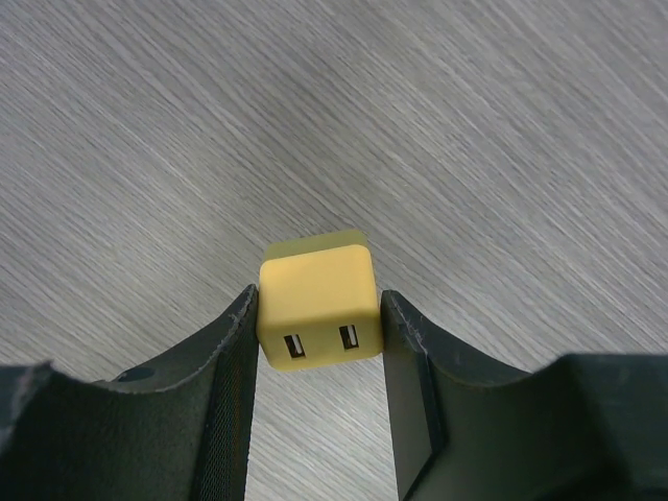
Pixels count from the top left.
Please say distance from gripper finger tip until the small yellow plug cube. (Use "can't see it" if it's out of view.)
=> 0.7 inches
